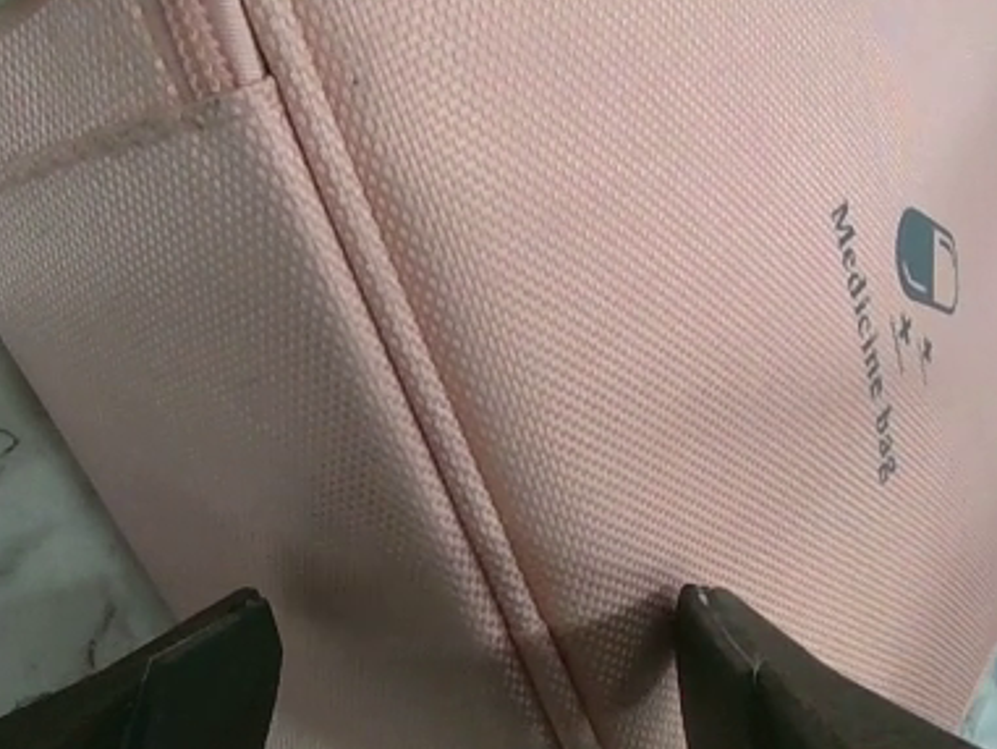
[request] What about the pink fabric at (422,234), within 1 inch of the jaw tips? Yes or no?
[reply] no
